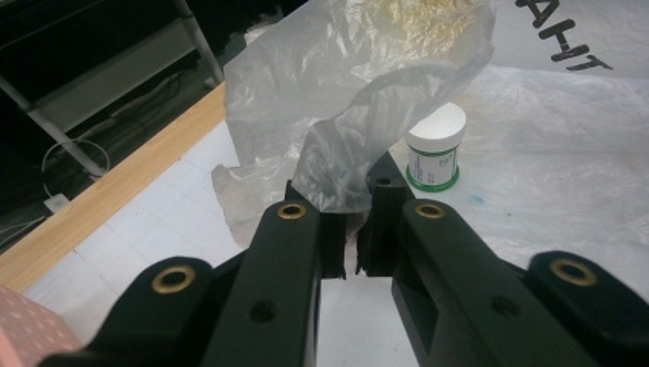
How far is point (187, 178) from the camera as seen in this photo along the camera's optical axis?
0.314 meters

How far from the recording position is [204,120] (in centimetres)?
40.5

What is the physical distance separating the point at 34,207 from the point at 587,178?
5.983 ft

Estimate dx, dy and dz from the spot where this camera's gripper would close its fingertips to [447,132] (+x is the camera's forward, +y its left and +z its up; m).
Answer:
(0.100, -0.072, 0.028)

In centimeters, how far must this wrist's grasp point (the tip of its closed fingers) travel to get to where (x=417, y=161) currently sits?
13.5

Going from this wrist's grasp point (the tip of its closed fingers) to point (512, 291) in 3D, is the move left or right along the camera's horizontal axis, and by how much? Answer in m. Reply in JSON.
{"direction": "right", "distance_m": 0.026}

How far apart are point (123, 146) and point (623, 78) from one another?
1805mm

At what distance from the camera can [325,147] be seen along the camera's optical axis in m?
0.100

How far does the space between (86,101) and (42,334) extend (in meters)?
1.501

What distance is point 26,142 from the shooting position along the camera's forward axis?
49.82 inches

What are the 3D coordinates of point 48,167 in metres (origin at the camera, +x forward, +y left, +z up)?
(1.359, 1.143, 0.070)

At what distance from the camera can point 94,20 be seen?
1.302 meters

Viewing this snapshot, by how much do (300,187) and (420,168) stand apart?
155 mm

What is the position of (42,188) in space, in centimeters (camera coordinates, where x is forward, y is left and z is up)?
(138.9, 119.3, -1.9)

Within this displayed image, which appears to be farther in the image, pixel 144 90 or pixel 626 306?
pixel 144 90

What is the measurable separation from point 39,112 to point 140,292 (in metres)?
1.574

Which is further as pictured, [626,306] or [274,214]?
[274,214]

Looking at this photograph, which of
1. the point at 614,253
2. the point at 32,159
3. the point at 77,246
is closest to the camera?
the point at 614,253

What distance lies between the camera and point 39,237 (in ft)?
1.075

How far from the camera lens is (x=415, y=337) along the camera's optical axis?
0.257 ft

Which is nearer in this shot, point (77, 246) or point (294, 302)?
point (294, 302)

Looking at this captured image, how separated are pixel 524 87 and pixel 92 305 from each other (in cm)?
39.8

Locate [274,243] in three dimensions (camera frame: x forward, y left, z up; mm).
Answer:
(69, 10, -12)

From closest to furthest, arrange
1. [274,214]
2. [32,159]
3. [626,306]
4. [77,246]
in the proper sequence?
[626,306], [274,214], [77,246], [32,159]

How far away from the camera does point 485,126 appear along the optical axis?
0.279 meters

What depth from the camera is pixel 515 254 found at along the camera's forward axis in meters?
0.203

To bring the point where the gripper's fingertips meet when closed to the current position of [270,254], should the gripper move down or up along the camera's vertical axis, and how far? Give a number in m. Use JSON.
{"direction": "down", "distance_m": 0.019}
